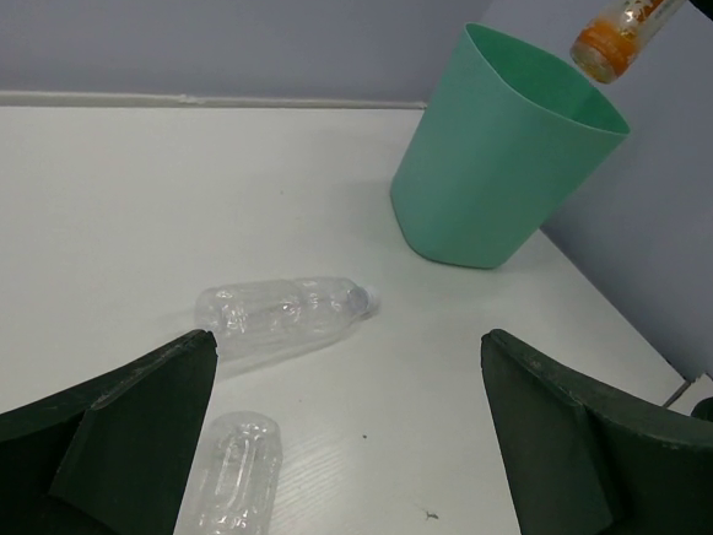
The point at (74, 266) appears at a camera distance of 46.7 centimetres.
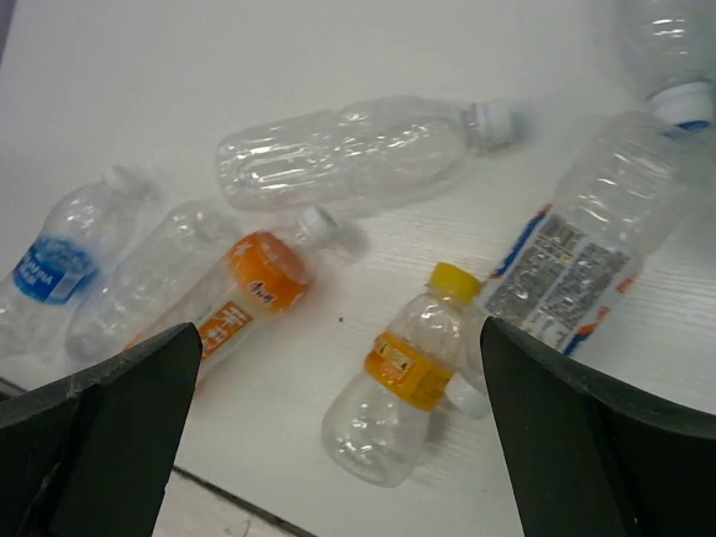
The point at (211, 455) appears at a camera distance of 41.7 centimetres.
